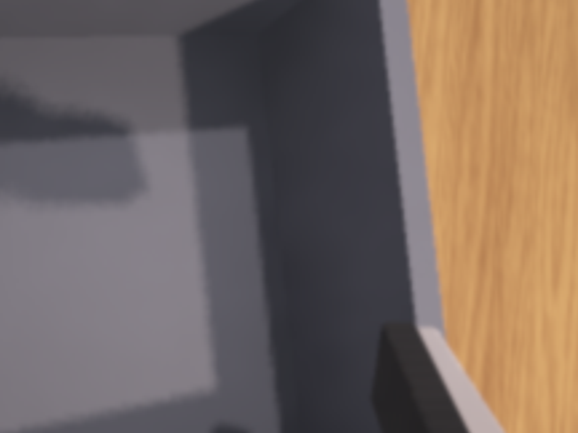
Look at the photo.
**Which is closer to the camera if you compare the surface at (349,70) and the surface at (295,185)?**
surface at (349,70)

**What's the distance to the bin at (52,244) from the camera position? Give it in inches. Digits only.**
6.6

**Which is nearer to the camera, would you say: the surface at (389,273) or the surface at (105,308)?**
surface at (389,273)

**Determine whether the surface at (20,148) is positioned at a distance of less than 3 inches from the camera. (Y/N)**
N

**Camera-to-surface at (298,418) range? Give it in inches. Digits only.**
7.8

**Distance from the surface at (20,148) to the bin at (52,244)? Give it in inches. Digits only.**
1.1

